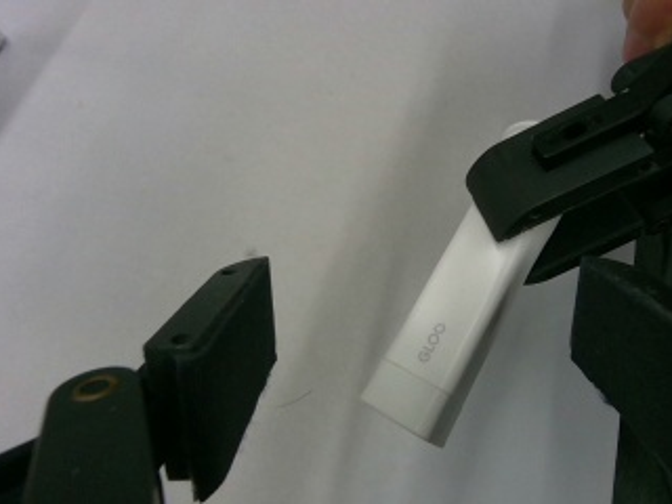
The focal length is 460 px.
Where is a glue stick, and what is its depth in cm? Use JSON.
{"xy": [456, 324], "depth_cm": 10.9}
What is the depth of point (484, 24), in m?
0.247
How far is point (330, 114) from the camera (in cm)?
21.9
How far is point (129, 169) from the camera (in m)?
0.203
